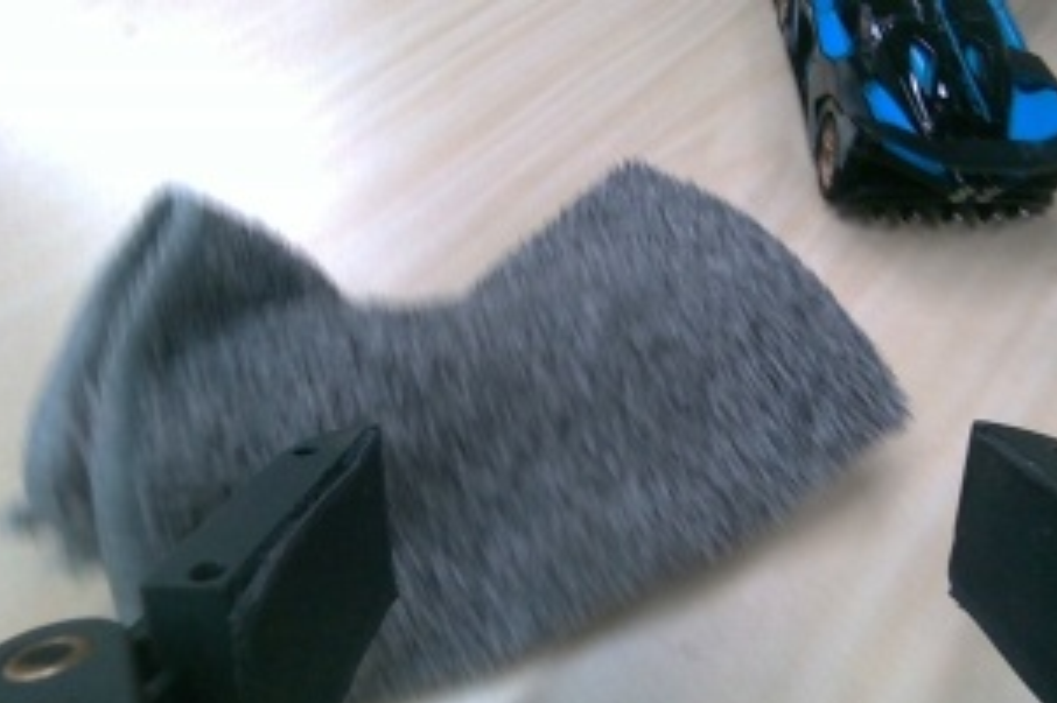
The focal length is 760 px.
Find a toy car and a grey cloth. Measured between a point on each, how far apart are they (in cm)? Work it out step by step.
Toy car: pixel (953, 131), depth ≈ 19.8 cm
Grey cloth: pixel (617, 407), depth ≈ 16.6 cm
Difference across the image ≈ 11.5 cm
Depth difference = 19.8 − 16.6 = 3.2 cm
Total distance = √(difference across the image² + depth difference²) = √(11.5² + 3.2²) = 11.9 cm
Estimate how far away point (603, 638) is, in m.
0.15
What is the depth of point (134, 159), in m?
0.24
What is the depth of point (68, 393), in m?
0.15
